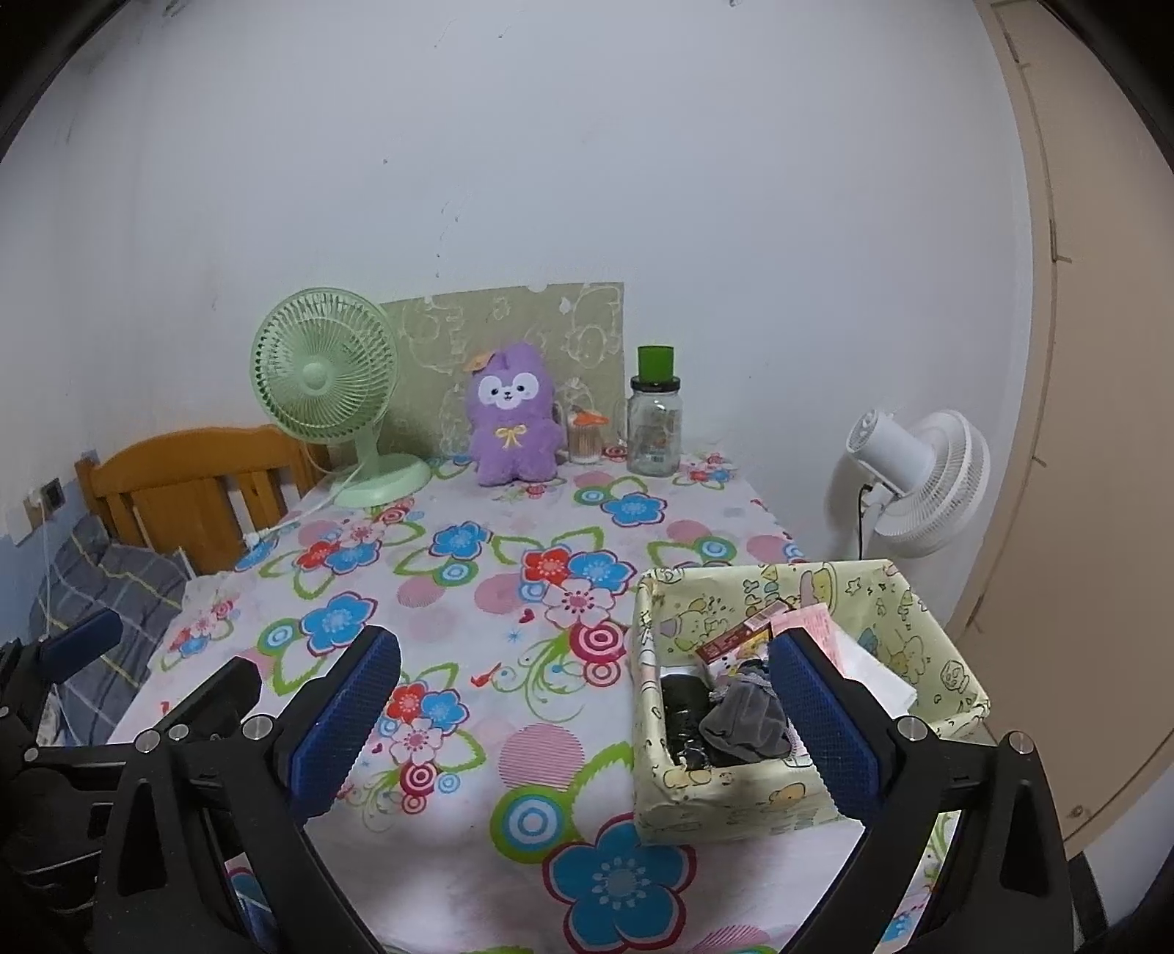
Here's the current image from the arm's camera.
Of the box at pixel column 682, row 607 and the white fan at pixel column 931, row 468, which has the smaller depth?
the box
